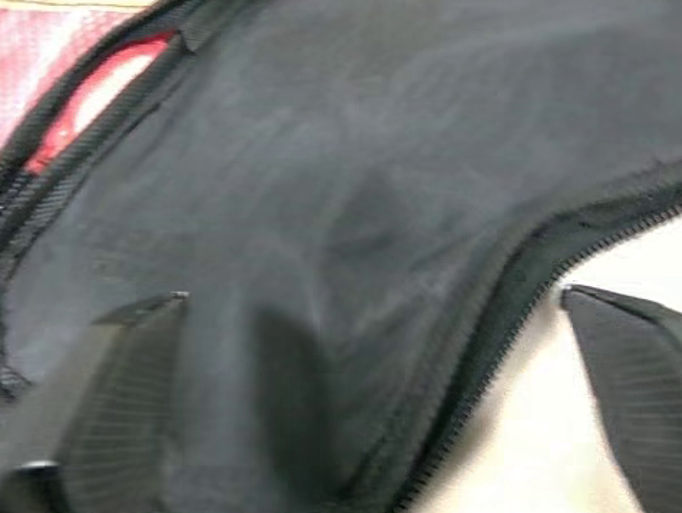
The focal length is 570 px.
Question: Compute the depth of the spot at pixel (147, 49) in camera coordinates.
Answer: 0.168m

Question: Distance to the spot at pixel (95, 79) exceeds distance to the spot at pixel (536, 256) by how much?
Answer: 0.052m

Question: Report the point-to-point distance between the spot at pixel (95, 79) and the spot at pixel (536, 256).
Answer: 0.134m

